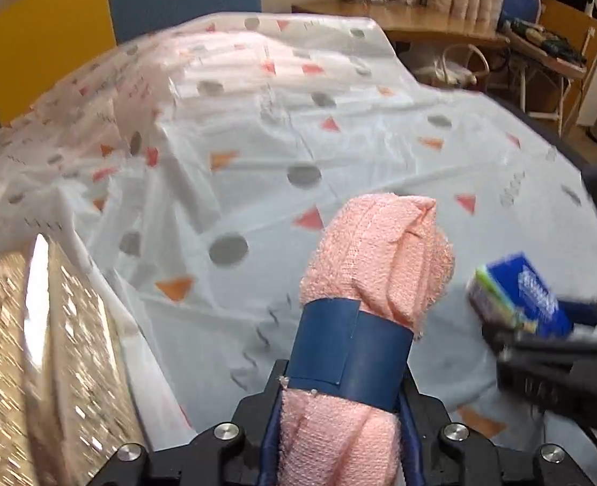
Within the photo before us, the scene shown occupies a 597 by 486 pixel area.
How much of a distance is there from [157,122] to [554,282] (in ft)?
1.327

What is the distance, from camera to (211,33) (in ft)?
1.720

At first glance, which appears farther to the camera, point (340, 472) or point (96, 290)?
point (96, 290)

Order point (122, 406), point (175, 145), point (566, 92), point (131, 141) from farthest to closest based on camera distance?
point (566, 92), point (131, 141), point (175, 145), point (122, 406)

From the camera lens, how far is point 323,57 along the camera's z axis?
1.569 ft

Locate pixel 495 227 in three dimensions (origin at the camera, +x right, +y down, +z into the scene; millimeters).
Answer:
(171, -18, 253)

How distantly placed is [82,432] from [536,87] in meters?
2.042

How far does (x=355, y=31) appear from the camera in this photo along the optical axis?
58.0 cm

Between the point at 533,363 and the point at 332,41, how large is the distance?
644 millimetres

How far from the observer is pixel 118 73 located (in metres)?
0.530

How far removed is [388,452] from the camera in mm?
75

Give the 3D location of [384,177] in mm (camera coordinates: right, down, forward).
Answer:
(79, -62, 296)

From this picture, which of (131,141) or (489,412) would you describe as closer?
(489,412)

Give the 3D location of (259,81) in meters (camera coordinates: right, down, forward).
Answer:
(-0.051, -0.197, 0.369)

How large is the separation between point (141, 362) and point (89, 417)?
0.077 meters

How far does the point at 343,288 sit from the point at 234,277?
14.7cm

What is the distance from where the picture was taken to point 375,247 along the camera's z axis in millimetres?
105

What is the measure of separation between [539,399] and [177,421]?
183 mm

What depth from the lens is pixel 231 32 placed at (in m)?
0.527

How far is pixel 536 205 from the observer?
0.269 meters

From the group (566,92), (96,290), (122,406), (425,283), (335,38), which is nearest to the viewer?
(425,283)

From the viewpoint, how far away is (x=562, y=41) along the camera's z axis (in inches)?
36.74

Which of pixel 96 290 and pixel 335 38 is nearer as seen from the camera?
pixel 96 290
